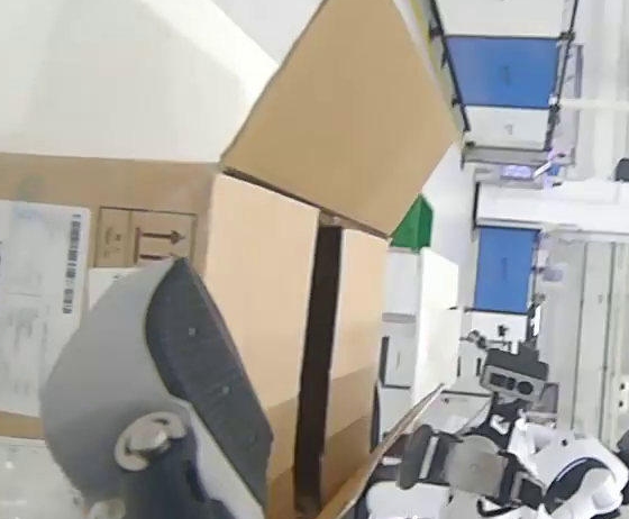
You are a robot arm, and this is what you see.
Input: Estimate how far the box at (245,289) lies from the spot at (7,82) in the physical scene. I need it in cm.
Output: 19.0 centimetres
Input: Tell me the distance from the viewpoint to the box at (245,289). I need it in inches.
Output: 11.5 inches
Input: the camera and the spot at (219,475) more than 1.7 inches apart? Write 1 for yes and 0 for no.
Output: 1
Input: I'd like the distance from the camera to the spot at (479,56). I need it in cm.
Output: 406.7 centimetres
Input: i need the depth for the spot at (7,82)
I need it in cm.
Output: 35.6 centimetres
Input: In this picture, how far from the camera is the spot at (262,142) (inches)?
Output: 10.6 inches
